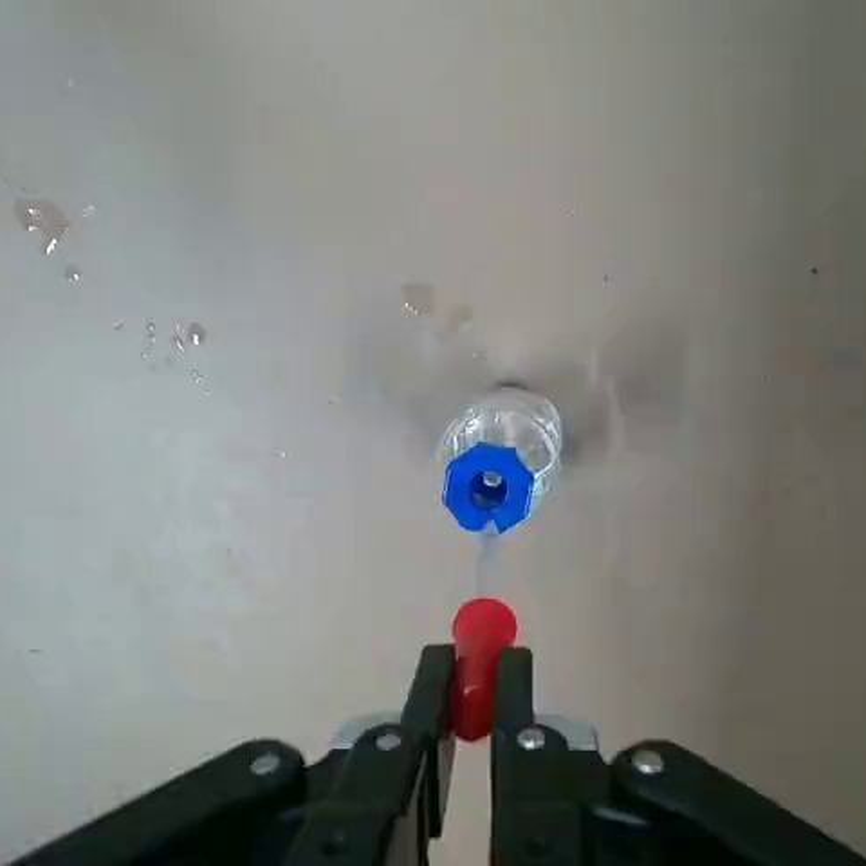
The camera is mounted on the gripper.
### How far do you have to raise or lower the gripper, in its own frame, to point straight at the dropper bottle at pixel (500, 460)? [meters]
Move 0.031 m up.

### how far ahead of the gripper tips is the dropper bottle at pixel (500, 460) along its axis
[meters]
Roughly 0.121 m ahead of the tips.

